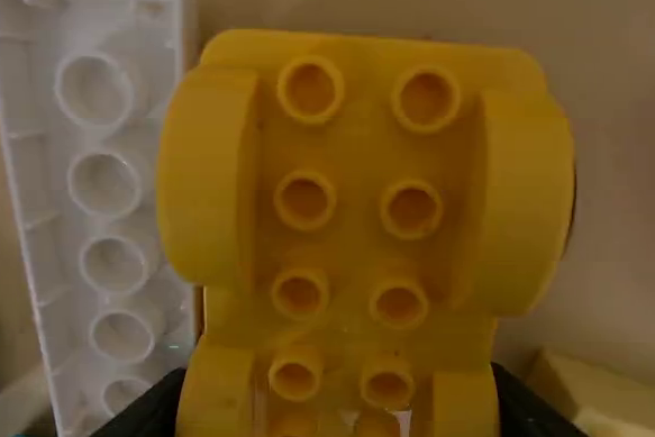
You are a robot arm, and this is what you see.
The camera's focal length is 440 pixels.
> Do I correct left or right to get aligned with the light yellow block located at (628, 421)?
right
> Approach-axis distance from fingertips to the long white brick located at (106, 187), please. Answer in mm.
7
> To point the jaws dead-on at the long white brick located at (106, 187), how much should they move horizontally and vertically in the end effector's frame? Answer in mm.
left by 43 and up by 44
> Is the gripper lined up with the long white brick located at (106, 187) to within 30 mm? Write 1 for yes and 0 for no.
0
